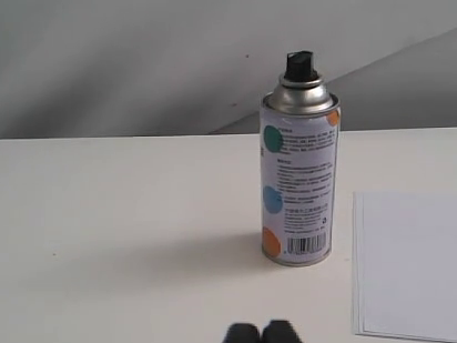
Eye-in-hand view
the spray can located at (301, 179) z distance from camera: 408 mm
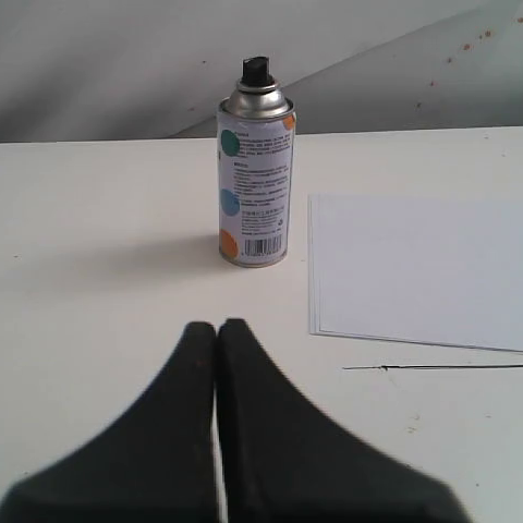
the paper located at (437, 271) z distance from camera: 444 mm
